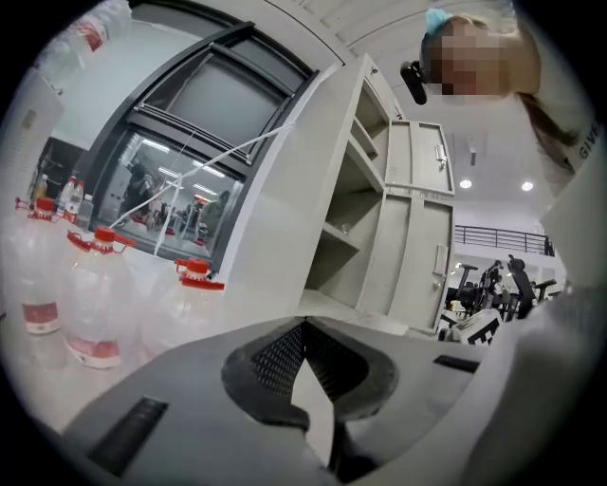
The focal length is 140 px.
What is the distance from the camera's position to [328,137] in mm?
322

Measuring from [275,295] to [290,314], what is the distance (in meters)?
0.048

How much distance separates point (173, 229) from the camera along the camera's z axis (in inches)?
26.82

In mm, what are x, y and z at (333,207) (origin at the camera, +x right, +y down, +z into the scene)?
(138, -169, 653)

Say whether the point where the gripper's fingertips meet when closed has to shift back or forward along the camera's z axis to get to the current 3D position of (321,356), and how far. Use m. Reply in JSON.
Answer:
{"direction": "back", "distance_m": 0.026}

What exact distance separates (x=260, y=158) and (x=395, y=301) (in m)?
1.025

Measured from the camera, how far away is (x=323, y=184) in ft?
0.892

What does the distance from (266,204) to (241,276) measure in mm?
257

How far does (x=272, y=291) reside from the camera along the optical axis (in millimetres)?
280

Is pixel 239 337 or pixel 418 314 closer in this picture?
pixel 239 337

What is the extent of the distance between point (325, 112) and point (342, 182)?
0.275m

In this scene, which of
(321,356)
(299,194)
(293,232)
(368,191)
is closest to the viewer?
(321,356)

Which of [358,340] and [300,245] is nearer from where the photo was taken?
[358,340]

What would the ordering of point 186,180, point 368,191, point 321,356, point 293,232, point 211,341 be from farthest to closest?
point 186,180 > point 368,191 > point 293,232 > point 321,356 > point 211,341

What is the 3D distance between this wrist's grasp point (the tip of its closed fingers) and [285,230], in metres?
0.234

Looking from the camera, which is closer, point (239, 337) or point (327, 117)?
point (239, 337)

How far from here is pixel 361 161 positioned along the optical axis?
36.7 cm

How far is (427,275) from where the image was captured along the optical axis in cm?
35.2

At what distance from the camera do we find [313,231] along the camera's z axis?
0.263 meters

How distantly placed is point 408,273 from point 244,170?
3.270ft

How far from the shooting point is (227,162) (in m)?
0.744

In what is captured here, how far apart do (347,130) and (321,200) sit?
0.226 m

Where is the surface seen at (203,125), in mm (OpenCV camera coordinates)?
(-693, -813, 697)

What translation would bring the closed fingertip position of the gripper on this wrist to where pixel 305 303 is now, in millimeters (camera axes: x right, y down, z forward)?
(-3, 98, 236)

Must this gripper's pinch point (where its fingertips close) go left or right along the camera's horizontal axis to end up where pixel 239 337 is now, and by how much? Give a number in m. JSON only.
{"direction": "left", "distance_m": 0.044}

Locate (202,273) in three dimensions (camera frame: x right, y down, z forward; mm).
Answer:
(-289, 87, 354)

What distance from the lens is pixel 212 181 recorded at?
2.537 ft
